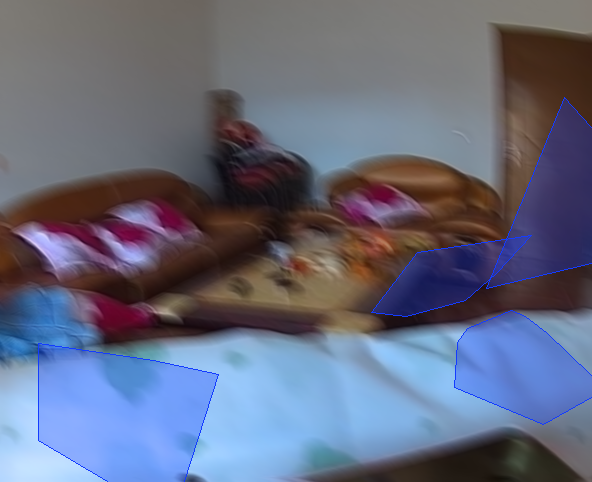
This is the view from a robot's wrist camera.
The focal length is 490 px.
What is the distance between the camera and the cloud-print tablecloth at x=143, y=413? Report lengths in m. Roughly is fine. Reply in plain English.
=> The cloud-print tablecloth at x=143, y=413 lies at roughly 0.3 m from the camera.
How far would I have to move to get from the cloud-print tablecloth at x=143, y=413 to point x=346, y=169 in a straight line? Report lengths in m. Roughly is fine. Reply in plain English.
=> The estimated distance from point x=346, y=169 to the cloud-print tablecloth at x=143, y=413 is 4.2 m.
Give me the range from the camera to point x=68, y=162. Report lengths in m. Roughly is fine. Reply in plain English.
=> The distance between the lens and point x=68, y=162 is 3.0 m.
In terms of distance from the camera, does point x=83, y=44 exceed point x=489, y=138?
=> No
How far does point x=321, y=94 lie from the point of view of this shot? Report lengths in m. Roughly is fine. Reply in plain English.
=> The distance from the camera to point x=321, y=94 is 4.4 m.
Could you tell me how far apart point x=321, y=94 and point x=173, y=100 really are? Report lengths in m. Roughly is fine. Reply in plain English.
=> The estimated distance from point x=173, y=100 to point x=321, y=94 is 1.3 m.
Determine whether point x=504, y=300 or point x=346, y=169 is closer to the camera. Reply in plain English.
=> Depth-wise, of point x=504, y=300 and point x=346, y=169, the nearer is point x=504, y=300.
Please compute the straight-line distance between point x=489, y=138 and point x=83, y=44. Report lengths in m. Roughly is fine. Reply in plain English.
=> Measured point to point, point x=489, y=138 and point x=83, y=44 are 3.3 m apart.
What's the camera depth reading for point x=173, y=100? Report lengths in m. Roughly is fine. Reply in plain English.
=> The camera is separated from point x=173, y=100 by 4.0 m.
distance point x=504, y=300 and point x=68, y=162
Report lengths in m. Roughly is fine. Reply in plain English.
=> Straight-line distance, point x=504, y=300 to point x=68, y=162: 3.1 m.
